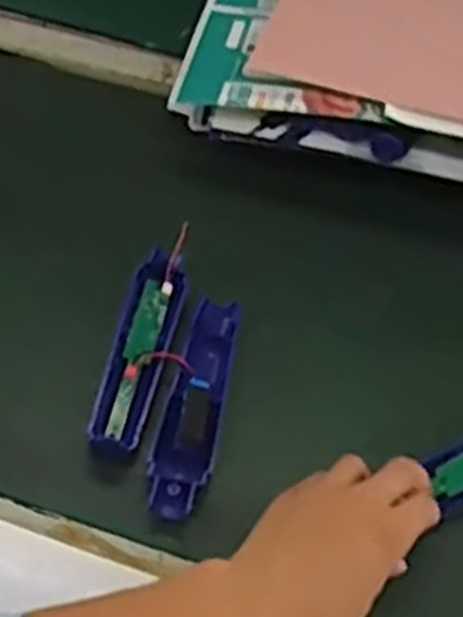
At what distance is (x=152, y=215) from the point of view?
0.997m

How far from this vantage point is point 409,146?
2.406 ft

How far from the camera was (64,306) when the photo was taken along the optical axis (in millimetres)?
974

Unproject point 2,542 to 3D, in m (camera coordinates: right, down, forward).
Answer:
(-0.132, 0.134, 0.537)

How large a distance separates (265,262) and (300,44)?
0.314 m

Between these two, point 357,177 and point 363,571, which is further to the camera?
point 357,177

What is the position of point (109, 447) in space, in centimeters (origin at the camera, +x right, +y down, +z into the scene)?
(-7.7, 8.8, 59.6)

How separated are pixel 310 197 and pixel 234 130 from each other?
25.0cm

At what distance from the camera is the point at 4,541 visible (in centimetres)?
53.8

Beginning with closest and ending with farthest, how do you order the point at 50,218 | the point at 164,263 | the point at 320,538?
the point at 320,538 < the point at 164,263 < the point at 50,218

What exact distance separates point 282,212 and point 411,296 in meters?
0.164

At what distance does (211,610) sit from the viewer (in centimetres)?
43.5

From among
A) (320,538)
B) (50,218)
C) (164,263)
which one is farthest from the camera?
(50,218)

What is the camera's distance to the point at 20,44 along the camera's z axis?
85.9 cm

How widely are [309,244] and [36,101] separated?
32.3 cm

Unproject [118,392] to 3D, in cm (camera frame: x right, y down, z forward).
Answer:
(-7.5, 5.5, 62.4)

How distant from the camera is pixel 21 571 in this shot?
534 mm

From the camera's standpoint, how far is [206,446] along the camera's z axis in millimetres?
591

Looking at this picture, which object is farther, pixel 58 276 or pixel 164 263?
pixel 58 276

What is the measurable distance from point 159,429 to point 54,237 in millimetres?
399

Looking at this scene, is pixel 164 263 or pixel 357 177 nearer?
pixel 164 263

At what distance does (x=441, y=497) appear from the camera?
2.003ft

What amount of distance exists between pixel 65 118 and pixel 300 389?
393 millimetres
